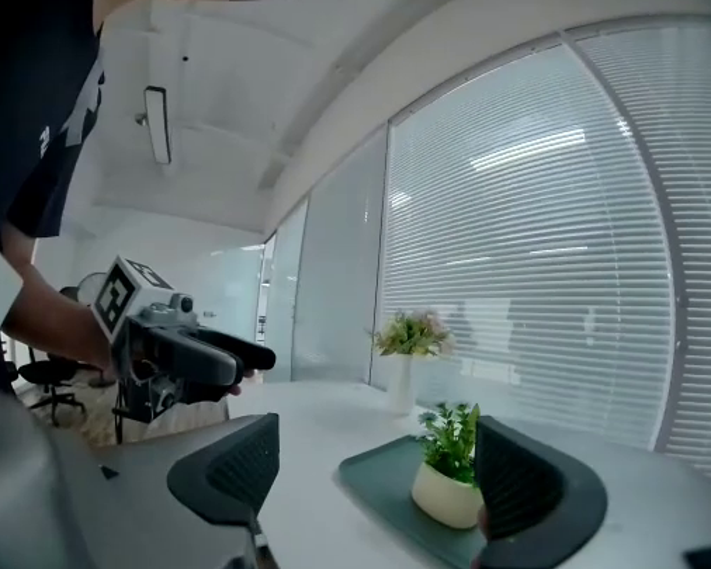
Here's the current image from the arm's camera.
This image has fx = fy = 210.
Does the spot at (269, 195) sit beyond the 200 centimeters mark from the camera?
Yep.
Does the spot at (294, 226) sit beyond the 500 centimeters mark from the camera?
Nope.
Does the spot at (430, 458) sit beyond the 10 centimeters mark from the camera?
Yep.
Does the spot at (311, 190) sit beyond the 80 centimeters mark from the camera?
Yep.
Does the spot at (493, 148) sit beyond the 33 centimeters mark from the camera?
Yep.
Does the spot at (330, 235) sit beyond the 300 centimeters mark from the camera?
Nope.
